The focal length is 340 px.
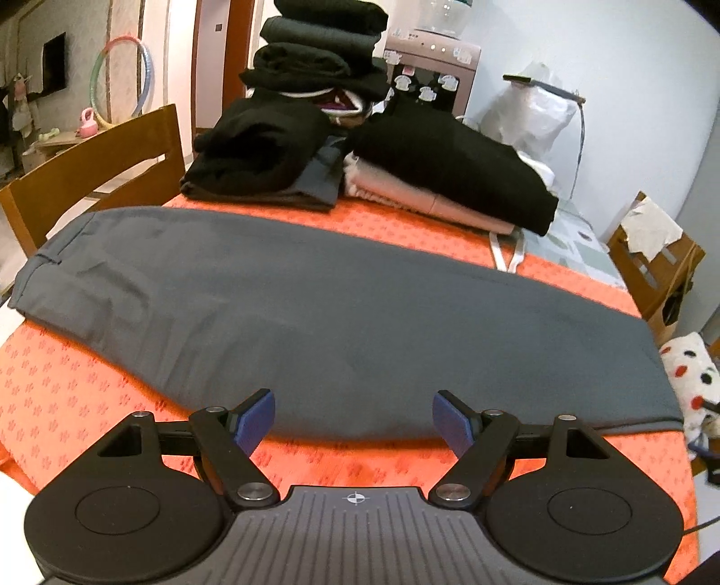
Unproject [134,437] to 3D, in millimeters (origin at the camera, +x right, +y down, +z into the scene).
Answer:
(-64, 35, 78)

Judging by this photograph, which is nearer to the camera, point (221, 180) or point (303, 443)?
point (303, 443)

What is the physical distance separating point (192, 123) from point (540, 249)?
297.8 centimetres

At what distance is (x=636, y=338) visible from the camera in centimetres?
37.2

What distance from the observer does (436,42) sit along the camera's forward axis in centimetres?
70.6

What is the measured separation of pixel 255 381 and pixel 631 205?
55.67 inches

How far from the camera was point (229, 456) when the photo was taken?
73 millimetres

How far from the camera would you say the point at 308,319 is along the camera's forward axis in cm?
28.6

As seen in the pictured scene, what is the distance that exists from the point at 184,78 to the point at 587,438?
309.8 cm

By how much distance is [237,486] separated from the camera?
62 millimetres

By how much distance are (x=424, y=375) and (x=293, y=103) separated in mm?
475

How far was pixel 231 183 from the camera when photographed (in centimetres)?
42.6

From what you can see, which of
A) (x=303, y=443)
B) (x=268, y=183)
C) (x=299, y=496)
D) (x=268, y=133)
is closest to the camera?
(x=299, y=496)

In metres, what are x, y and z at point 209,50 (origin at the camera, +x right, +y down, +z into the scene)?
(-1.537, -2.765, 2.494)

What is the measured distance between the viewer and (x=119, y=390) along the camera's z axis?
222 millimetres

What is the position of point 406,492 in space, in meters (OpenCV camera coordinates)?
(0.010, 0.036, 0.061)

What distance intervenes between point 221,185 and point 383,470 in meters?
0.415

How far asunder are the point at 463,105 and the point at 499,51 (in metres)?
0.333

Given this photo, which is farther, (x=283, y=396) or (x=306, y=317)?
(x=306, y=317)

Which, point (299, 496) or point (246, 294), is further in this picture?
point (246, 294)

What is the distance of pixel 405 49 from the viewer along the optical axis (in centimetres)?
73.9

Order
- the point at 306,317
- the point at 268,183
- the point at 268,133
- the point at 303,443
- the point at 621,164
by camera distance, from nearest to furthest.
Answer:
the point at 303,443
the point at 306,317
the point at 268,133
the point at 268,183
the point at 621,164

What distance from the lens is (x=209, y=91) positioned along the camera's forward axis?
9.285ft
